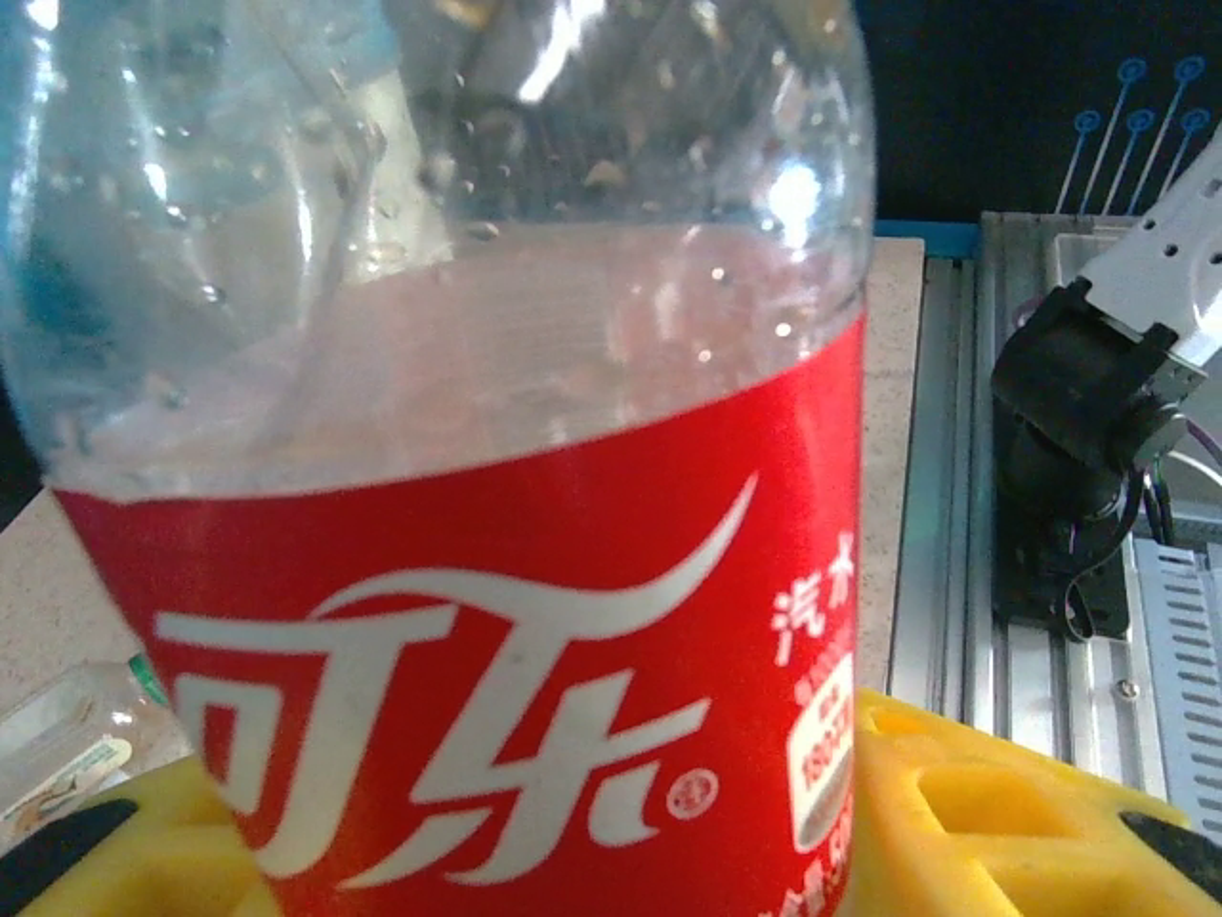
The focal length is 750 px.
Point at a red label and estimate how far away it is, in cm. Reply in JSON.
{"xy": [545, 682], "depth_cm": 4.8}
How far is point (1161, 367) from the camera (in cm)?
34.7
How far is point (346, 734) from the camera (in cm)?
4.8
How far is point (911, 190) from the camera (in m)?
0.683
